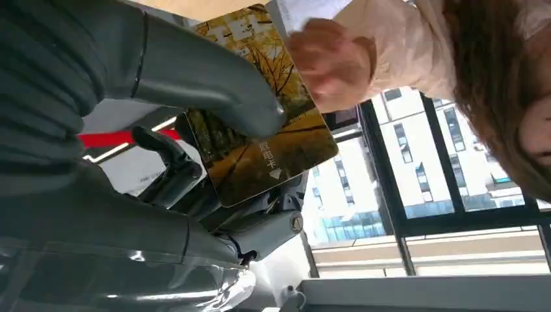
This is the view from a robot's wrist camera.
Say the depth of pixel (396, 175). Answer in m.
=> 3.54 metres.
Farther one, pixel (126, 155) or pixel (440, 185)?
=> Pixel (126, 155).
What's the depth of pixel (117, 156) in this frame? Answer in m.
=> 4.32 metres.
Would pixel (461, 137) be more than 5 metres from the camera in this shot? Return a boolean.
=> False
